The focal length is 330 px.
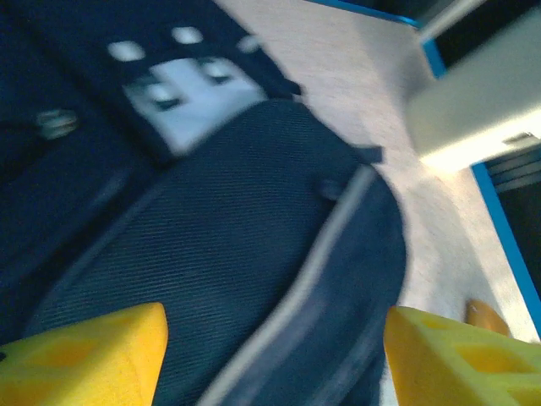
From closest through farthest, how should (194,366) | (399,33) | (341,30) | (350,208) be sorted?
1. (194,366)
2. (350,208)
3. (341,30)
4. (399,33)

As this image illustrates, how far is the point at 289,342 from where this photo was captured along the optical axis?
199mm

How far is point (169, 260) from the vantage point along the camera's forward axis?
18.3cm

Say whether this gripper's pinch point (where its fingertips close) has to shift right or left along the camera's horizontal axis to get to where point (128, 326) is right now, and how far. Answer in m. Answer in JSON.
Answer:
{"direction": "left", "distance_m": 0.034}

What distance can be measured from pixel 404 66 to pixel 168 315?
22.93 inches

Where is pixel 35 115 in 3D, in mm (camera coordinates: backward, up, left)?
(-185, 49, 134)

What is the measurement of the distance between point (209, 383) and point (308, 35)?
0.454m

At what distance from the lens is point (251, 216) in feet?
0.693

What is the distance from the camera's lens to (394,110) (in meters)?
0.522

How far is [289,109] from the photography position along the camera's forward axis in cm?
24.9

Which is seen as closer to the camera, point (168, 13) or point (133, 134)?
point (133, 134)

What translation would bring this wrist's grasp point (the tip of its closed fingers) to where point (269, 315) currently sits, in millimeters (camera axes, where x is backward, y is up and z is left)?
(-104, -33, 2)

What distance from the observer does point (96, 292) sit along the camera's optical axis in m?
0.165

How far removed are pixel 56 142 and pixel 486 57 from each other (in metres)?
0.498

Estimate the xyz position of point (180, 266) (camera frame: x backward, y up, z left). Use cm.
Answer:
(-18.5, -3.6, 5.1)

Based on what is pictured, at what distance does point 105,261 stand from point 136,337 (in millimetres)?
109

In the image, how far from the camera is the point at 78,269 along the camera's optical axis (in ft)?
0.543

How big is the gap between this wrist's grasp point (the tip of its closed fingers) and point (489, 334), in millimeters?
52

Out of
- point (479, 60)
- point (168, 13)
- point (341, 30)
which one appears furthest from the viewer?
point (341, 30)

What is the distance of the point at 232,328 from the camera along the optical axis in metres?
0.190

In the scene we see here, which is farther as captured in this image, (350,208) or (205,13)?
(205,13)

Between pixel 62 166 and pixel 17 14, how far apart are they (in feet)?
0.354

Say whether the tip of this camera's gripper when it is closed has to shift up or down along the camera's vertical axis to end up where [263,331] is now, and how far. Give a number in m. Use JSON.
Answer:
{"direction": "down", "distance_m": 0.041}

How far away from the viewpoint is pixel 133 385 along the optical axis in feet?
0.243

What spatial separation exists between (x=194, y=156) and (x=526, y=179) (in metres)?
0.650

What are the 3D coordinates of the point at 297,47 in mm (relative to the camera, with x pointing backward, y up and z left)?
(-448, 212, -38)
